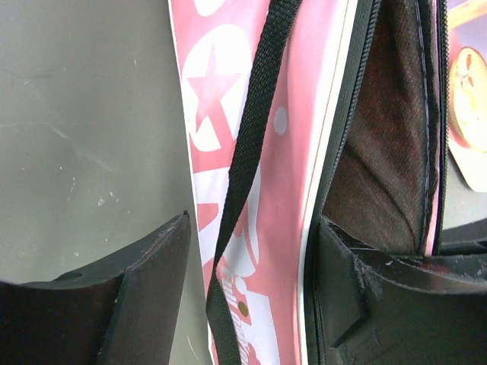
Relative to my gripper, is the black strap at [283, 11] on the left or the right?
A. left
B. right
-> B.
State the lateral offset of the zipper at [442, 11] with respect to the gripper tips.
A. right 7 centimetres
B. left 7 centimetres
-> A.
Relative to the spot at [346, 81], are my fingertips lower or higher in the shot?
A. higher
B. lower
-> B.
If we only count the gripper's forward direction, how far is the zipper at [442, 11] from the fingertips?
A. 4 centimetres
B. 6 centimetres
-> A.
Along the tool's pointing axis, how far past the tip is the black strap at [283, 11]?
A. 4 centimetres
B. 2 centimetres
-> A.
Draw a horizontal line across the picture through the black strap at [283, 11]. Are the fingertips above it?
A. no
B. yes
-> A.
